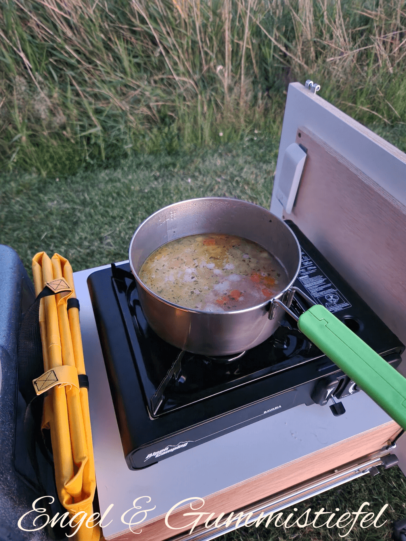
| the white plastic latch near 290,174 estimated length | 4.1 inches |
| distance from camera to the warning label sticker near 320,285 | 23.9 inches |
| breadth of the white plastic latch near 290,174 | 1.2 inches |
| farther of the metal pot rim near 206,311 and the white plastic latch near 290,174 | the white plastic latch |
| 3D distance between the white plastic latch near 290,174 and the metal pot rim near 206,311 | 13.9 inches |
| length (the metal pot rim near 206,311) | 6.3 inches |
